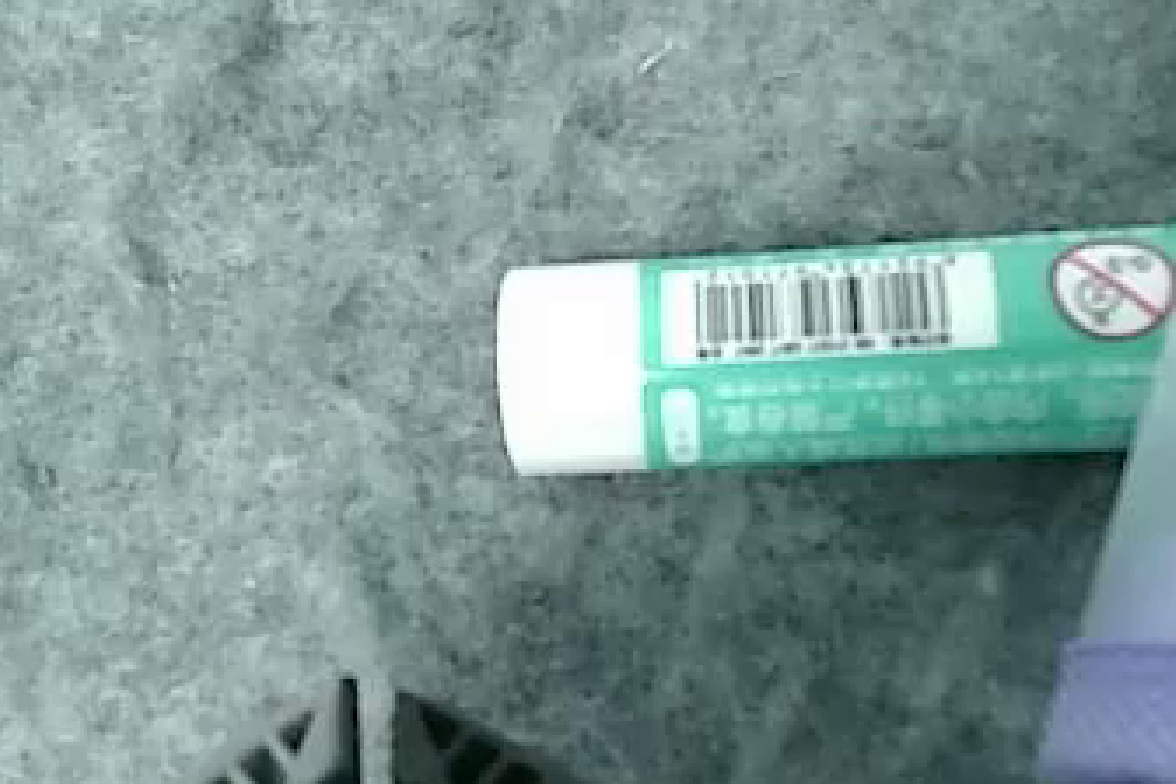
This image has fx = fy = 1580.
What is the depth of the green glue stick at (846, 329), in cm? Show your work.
Real size ≈ 1.9 cm
Edges: (841, 250), (855, 459)
Apparent size = √((855 - 841)² + (459 - 250)²) = 209 px
Distance = focal length · real size / apparent size = 1580 · 1.9 / 209 = 14.4 cm
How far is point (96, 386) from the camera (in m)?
0.170
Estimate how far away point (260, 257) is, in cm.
17.0
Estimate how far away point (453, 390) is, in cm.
16.1
